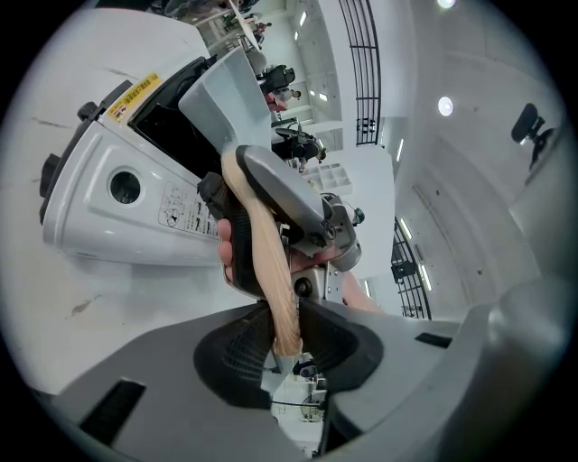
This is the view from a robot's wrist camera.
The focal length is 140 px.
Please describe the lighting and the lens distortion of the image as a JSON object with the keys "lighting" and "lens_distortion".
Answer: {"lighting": "bright indoor lighting", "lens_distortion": "strong fisheye curvature"}
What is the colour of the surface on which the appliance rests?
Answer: White
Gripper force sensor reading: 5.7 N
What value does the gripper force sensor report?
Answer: The gripper force sensor reports 5.7 N.
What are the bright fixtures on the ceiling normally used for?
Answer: Illuminating the room
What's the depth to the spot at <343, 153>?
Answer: Roughly 323 cm
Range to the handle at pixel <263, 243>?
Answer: Roughly 10 cm
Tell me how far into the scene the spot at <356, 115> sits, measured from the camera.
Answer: Roughly 291 cm
